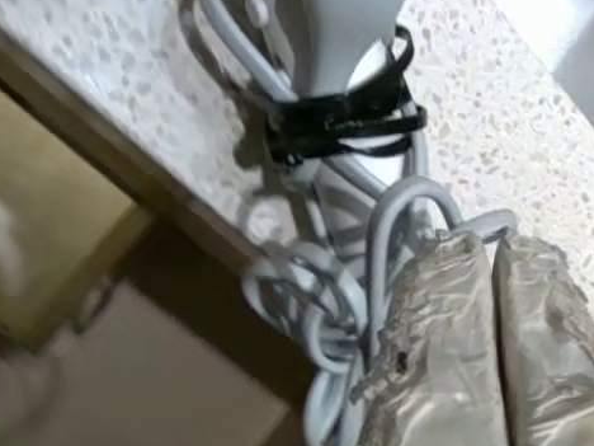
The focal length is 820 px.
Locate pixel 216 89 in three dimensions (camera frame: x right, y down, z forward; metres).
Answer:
(-0.024, -0.041, 0.266)

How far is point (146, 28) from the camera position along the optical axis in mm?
258

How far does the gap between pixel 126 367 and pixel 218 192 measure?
1.977ft

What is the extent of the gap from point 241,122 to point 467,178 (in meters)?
0.09

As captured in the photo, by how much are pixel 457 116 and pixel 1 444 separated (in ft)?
2.12

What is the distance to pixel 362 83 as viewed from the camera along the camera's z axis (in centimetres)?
23.4

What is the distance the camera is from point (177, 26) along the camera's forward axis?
262mm

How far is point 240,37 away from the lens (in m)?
0.24

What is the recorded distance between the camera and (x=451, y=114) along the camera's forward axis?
30.2 centimetres

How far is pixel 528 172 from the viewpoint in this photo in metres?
0.32

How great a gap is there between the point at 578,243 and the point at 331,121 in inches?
5.79

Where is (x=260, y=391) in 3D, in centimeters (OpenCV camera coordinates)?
(-3.8, 18.4, 88.3)

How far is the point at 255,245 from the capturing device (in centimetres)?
27.5

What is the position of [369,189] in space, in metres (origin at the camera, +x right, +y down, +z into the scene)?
(0.022, -0.009, 0.244)

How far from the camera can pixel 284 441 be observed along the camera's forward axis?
0.85 meters

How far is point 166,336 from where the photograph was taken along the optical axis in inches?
33.28

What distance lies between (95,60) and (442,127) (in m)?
0.12

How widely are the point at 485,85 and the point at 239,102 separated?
0.322 feet
